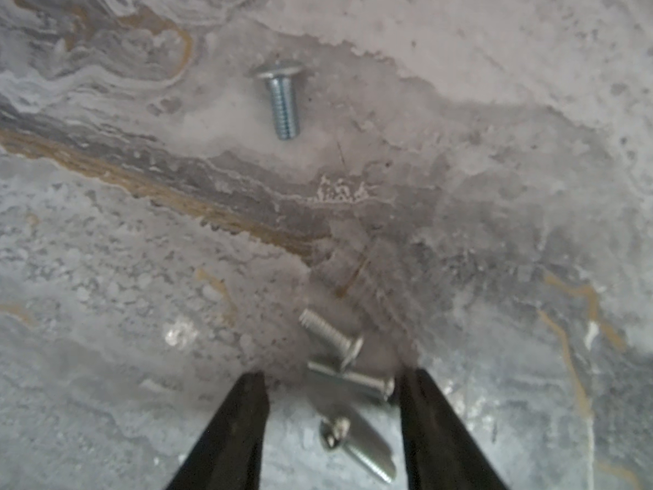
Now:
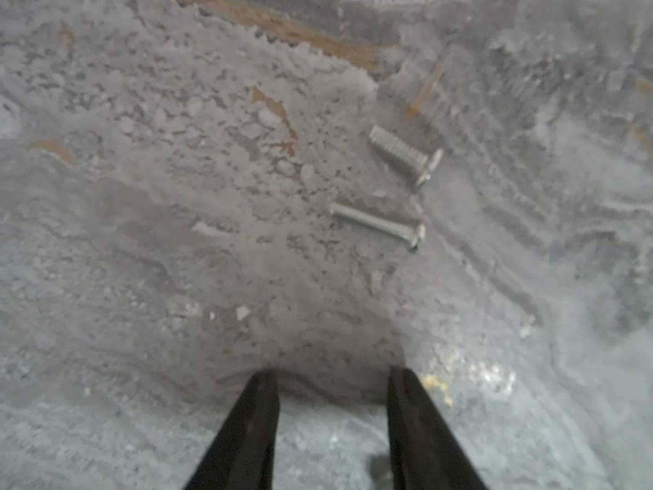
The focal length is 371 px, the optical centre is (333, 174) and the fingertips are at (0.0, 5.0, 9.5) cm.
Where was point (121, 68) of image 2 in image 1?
[80, 247]
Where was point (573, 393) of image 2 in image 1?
out of view
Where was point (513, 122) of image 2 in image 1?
[432, 305]
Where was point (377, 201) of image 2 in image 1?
[309, 369]
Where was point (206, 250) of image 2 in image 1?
[152, 404]
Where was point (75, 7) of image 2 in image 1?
[40, 194]
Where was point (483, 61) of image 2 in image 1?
[405, 253]
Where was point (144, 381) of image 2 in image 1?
out of view
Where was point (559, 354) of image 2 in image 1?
out of view
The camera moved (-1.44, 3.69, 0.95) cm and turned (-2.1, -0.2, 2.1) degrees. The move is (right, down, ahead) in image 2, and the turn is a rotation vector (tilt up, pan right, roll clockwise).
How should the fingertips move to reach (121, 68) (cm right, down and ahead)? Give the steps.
Match in image 1: (80, 247)
Lens distortion: small
With the camera's turn undone = (80, 247) rotated by (2.1, 0.2, -2.1) degrees = (86, 242)
Disparity in y = 242 - 68 = 174 px
Pixels from centre = 242 - 174 = 68 px
Depth = (focal length · move down - pixels from centre · move ahead) / disparity = (371 · 3.69 - 68 · 0.95) / 174 = (1368.99 - 64.6) / 174 = 1304.39 / 174 = 7.5 cm
Right of the camera ≈ -4.3 cm
Down from the camera ≈ -2.0 cm
From the fingertips = (right, down, depth) - fingertips = (-4.3, -2.0, 7.5) - (0.0, 5.0, 9.5) = (-4.3, -7.0, -2.0) cm
Is that point where the fingertips would close? no
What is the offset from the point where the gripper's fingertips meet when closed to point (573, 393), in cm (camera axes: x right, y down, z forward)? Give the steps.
Match in image 1: out of view, so can't triangulate
Depth by eye ≈ 9.6 cm
Right of the camera ≈ 6.3 cm
Down from the camera ≈ 5.3 cm
From the fingertips = (right, down, depth) - fingertips = (6.3, 5.3, 9.6) - (0.0, 5.0, 9.5) = (6.3, 0.3, 0.1) cm
Is that point where the fingertips would close? no
